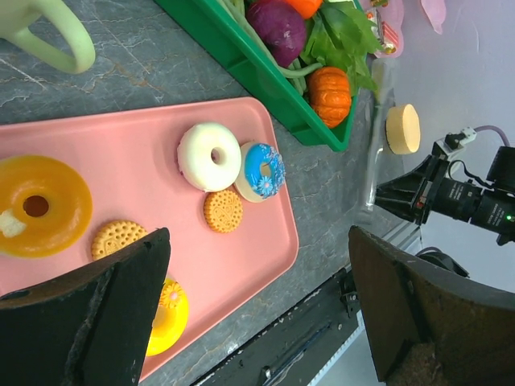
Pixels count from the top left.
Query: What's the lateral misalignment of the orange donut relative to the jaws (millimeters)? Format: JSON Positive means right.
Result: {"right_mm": -146}
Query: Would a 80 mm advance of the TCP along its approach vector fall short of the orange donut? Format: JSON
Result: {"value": false}
